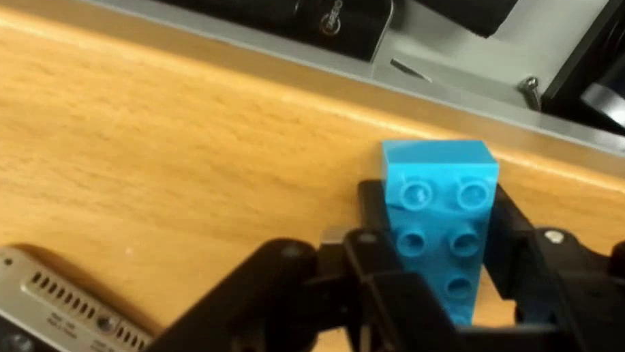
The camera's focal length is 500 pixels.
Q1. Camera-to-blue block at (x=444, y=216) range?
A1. 14.5 cm

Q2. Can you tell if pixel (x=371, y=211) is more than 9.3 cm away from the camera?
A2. Yes

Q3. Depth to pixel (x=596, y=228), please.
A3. 16.9 cm

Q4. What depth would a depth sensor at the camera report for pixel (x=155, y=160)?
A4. 16.8 cm

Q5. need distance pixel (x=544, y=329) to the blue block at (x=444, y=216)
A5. 5.6 cm

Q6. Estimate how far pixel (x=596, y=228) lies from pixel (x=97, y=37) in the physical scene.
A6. 17.4 cm

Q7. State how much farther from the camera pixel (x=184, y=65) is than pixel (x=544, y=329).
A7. 6.2 cm

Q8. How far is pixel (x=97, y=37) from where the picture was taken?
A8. 15.5 cm

